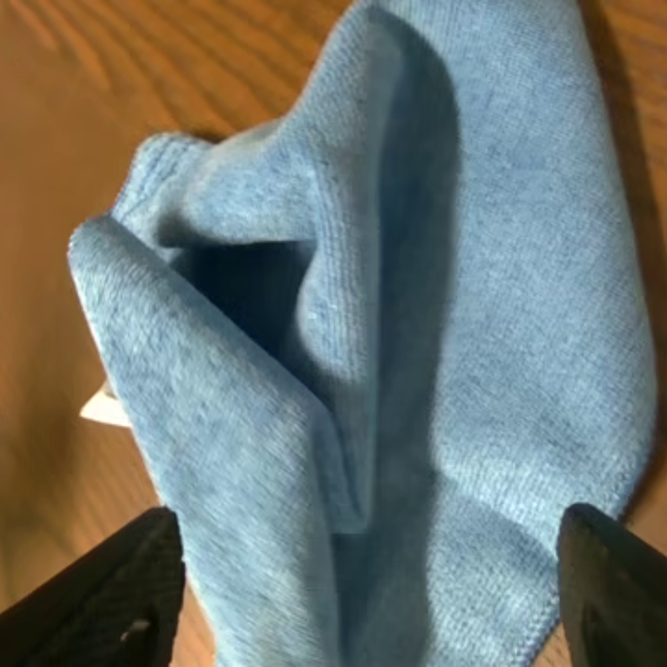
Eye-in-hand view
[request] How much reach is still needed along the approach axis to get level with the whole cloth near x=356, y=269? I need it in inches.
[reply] The whole cloth near x=356, y=269 is 3.7 inches ahead.
